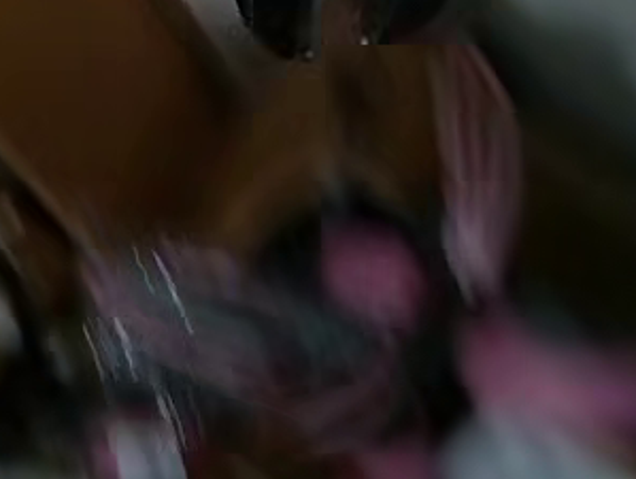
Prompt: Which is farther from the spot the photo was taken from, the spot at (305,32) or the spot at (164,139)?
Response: spot at (164,139)

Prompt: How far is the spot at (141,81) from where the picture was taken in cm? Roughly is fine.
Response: 84

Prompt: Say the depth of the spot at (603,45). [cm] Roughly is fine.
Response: 91

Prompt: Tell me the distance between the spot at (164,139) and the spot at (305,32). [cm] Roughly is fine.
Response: 76

